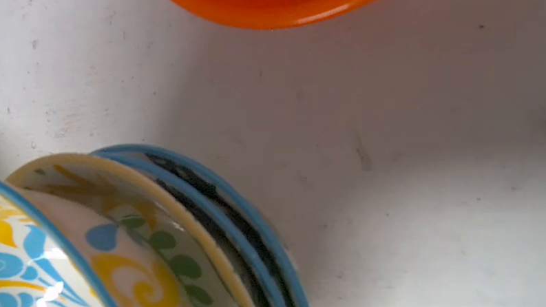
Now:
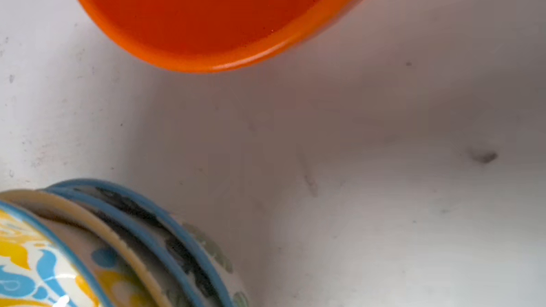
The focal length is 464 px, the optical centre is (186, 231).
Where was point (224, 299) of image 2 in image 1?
[287, 272]
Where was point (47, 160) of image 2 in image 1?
[73, 131]
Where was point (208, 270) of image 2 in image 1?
[268, 242]
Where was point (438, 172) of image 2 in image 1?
[508, 145]
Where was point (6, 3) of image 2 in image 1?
out of view
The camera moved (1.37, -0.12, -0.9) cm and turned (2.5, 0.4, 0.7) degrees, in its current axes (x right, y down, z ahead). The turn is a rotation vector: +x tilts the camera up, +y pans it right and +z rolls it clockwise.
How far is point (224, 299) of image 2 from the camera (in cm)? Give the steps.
In image 1: (287, 272)
Lens distortion: small
With the camera's turn undone = (287, 272) rotated by (-2.5, -0.4, -0.7) degrees = (285, 291)
Disparity in x = 285 - 224 = 61 px
Pixels from centre = 285 - 186 = 99 px
Depth = (focal length · move right - pixels from centre · move ahead) / disparity = (464 · 1.37 - 99 · (-0.9)) / 61 = (635.68 - (-89.1)) / 61 = 724.78 / 61 = 11.9 cm
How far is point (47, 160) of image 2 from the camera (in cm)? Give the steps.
In image 1: (73, 131)
Lens distortion: small, but non-square pixels can throw off triangulation
Estimated depth ≈ 24.1 cm
